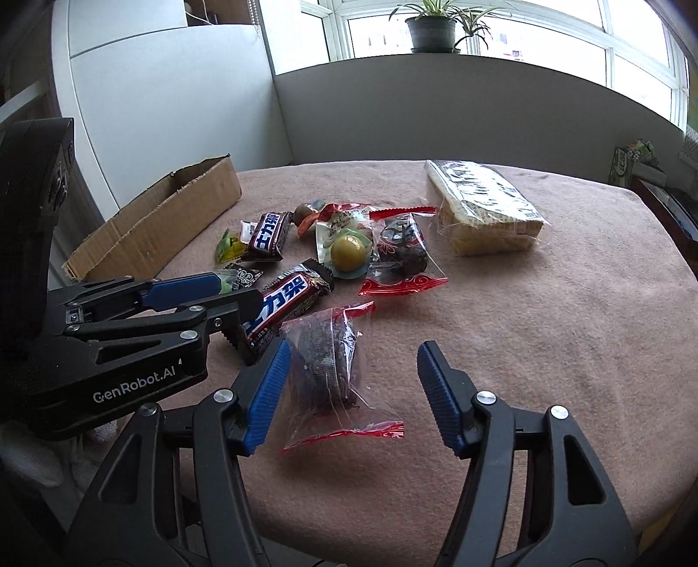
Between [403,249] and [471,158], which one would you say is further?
[471,158]

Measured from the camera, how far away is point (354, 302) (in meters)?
0.17

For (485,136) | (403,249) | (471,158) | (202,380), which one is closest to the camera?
(202,380)

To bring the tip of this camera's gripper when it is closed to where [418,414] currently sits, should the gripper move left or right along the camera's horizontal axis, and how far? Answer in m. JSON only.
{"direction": "right", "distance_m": 0.032}

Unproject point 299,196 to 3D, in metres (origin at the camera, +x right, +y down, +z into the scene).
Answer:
(-0.063, -0.097, 0.315)

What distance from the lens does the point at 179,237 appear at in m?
0.26

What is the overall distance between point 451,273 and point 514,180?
0.20 metres

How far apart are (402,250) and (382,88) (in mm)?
687

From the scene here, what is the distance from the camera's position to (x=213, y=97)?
1.577 ft

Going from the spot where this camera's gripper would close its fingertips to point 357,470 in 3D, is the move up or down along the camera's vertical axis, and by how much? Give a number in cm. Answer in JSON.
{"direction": "down", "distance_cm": 5.1}

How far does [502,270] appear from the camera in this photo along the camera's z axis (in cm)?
17.5

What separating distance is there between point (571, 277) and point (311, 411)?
0.20 metres

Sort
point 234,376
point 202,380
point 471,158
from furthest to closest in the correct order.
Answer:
point 471,158
point 234,376
point 202,380

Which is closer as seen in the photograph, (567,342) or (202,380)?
(202,380)

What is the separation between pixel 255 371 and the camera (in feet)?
0.29

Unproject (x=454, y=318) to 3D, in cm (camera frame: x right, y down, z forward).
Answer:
(6.3, 2.6, 15.2)

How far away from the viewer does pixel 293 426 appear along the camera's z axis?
0.11 meters

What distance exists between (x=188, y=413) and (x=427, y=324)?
13.1cm

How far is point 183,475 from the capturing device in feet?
0.31

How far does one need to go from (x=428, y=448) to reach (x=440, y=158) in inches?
30.96

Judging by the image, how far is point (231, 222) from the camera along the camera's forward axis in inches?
11.67

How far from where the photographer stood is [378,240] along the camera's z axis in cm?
18.1

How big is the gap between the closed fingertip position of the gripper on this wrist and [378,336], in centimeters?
2.7

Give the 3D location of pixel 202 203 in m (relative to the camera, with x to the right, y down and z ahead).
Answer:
(-0.179, -0.087, 0.282)

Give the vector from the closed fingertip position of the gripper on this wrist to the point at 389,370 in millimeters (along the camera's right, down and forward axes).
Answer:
(20, 14, 6)

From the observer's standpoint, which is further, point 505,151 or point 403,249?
point 505,151

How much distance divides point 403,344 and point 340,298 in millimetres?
55
